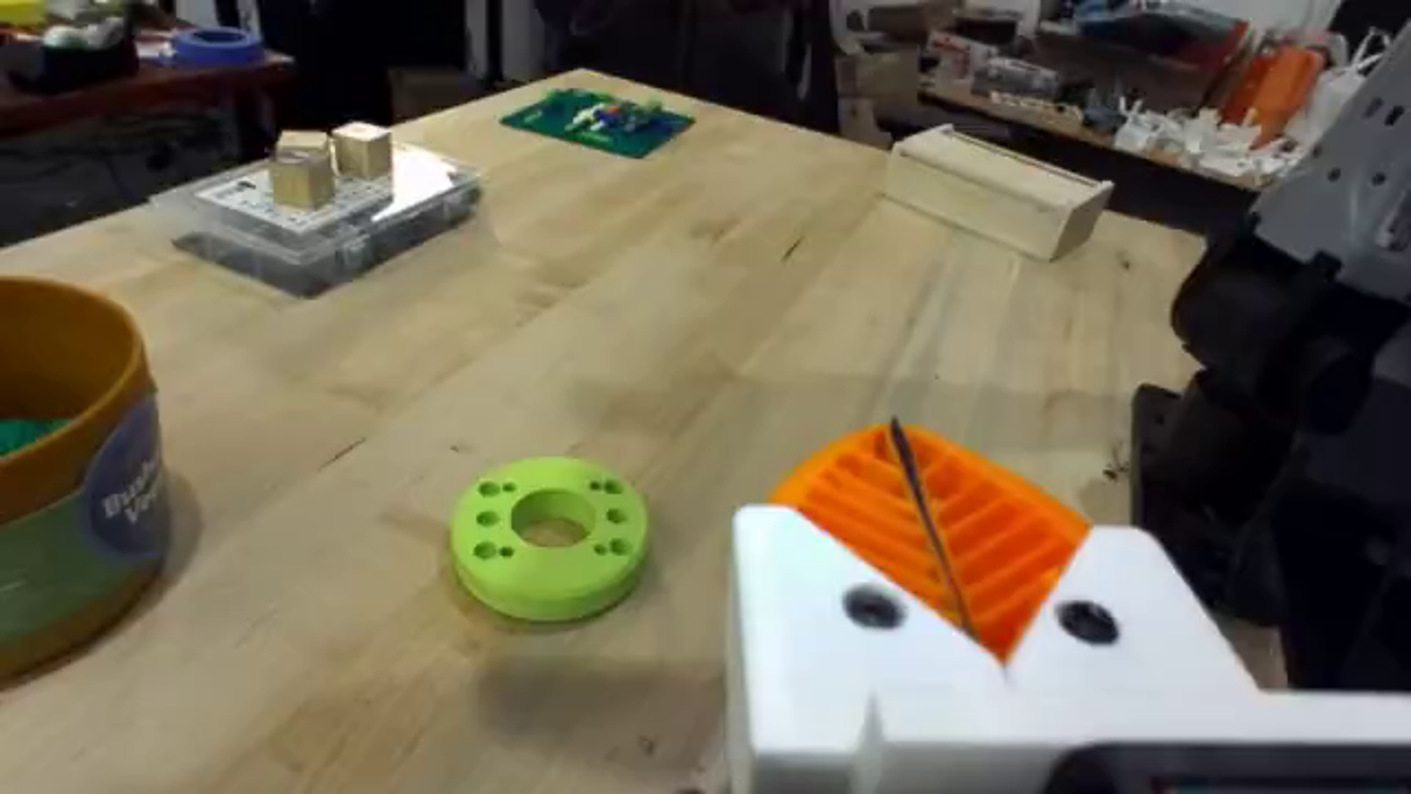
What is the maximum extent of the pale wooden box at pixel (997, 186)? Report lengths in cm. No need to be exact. Probably 20 cm.
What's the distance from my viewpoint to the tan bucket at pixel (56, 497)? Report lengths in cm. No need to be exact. Somewhere near 26 cm.
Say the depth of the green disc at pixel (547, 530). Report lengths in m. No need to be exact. The green disc at pixel (547, 530) sits about 0.38 m away.
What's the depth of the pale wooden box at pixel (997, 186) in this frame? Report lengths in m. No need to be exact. It's 0.73 m away.
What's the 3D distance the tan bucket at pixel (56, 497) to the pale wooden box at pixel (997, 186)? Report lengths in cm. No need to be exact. 71 cm or so.
